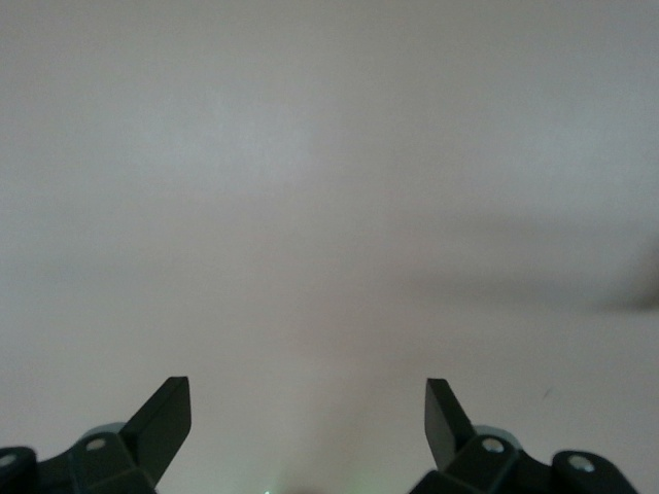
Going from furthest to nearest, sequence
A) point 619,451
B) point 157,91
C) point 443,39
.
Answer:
point 619,451, point 157,91, point 443,39

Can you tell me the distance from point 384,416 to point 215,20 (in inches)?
26.34

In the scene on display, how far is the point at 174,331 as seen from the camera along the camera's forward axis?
0.67 metres

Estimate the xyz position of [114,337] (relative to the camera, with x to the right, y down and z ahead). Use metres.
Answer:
(-0.373, 0.147, 0.679)

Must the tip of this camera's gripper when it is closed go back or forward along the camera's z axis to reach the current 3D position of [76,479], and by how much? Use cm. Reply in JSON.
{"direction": "back", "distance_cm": 6.8}

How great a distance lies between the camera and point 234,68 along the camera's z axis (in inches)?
23.01

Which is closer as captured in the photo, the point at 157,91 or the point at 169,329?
the point at 157,91

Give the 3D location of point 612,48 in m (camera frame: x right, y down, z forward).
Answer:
(0.381, -0.276, 0.540)

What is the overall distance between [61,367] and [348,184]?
1.958 ft

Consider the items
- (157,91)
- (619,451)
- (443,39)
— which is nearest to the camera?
(443,39)

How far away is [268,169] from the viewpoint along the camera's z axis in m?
0.61

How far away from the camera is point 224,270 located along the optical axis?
2.105 feet

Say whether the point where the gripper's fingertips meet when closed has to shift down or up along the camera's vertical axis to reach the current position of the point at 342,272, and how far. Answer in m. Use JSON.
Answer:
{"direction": "up", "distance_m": 0.030}

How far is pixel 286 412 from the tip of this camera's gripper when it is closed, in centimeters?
55.9

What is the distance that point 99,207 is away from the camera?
25.20 inches

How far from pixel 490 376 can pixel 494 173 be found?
31.9 centimetres

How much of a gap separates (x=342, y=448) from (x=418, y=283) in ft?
1.04

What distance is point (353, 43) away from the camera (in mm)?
565

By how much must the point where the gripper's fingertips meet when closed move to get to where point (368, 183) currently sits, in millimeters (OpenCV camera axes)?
(63, -164, 434)

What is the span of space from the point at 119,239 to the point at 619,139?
2.525ft

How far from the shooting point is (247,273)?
0.64m

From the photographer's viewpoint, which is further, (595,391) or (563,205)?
(595,391)

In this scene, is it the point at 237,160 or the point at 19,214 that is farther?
the point at 19,214

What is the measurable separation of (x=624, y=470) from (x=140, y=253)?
863 mm

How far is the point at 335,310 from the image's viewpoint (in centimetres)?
63.8

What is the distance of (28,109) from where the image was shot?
24.47 inches

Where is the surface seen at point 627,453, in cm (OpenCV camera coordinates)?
(47.5, 32.6, 63.9)
